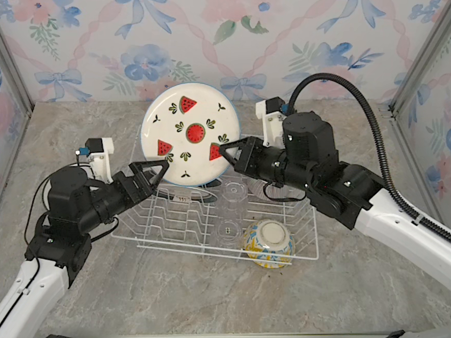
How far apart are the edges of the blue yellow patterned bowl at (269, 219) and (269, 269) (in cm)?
11.1
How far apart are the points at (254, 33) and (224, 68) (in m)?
0.142
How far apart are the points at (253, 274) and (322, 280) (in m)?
0.159
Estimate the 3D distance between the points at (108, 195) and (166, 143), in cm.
16.5
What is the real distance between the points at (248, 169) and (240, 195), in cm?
26.0
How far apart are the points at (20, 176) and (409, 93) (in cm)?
116.3
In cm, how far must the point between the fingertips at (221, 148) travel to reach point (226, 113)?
6.8
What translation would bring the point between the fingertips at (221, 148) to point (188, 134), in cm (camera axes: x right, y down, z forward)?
-6.4, -2.6, 2.2
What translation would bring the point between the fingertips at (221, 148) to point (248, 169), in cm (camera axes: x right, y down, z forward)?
3.8, 3.5, -9.8
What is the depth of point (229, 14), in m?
1.018
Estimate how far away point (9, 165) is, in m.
1.146
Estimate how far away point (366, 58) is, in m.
1.120
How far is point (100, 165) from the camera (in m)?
0.708
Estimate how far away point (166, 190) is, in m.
0.939
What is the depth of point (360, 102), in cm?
52.5
